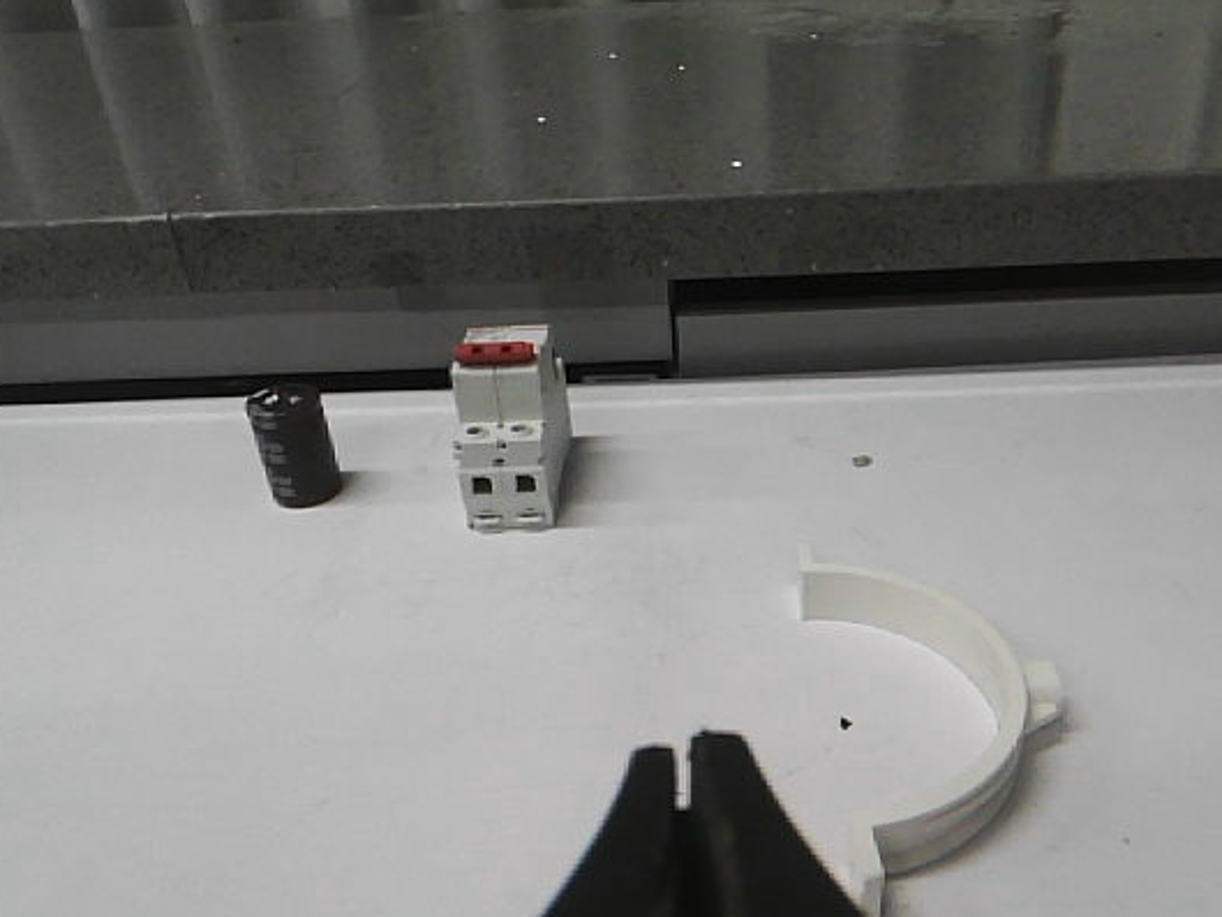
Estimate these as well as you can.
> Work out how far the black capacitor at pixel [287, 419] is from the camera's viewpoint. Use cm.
46.7 cm
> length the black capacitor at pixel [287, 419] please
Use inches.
2.1 in
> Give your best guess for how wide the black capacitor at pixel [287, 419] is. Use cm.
2.8 cm
